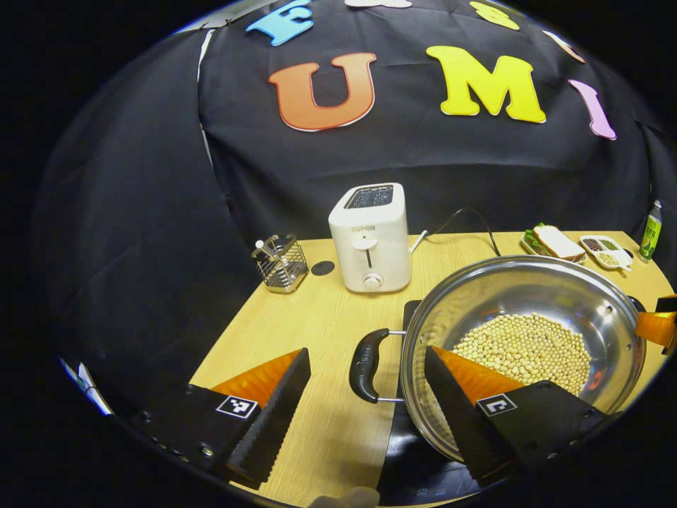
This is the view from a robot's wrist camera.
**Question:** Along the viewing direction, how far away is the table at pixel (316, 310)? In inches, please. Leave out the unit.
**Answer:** 14.3

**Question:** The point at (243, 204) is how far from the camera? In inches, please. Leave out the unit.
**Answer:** 27.0

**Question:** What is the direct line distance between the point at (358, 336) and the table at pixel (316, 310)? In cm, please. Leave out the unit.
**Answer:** 9.5

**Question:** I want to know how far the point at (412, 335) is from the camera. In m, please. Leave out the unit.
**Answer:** 0.161

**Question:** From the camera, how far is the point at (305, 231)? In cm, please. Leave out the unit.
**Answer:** 69.3

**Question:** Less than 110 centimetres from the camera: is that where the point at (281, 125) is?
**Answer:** yes

